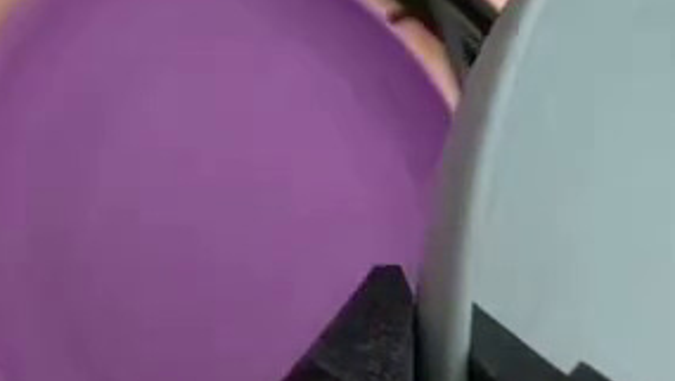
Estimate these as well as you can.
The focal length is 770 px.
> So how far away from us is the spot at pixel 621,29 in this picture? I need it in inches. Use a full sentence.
The range from the camera to the spot at pixel 621,29 is 5.7 inches.
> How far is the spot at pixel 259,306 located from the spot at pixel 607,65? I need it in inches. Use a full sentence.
Measured point to point, the spot at pixel 259,306 and the spot at pixel 607,65 are 5.2 inches apart.
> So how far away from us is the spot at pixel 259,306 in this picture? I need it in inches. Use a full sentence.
The camera is separated from the spot at pixel 259,306 by 9.2 inches.
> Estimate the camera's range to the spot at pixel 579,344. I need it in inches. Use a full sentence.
The camera is separated from the spot at pixel 579,344 by 5.3 inches.
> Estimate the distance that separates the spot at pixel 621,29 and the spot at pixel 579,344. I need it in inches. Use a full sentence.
The actual distance between the spot at pixel 621,29 and the spot at pixel 579,344 is close to 2.3 inches.
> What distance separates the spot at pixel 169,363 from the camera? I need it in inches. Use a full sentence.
The z-distance from the camera to the spot at pixel 169,363 is 8.1 inches.
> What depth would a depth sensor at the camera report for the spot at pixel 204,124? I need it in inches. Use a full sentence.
The camera is separated from the spot at pixel 204,124 by 9.3 inches.
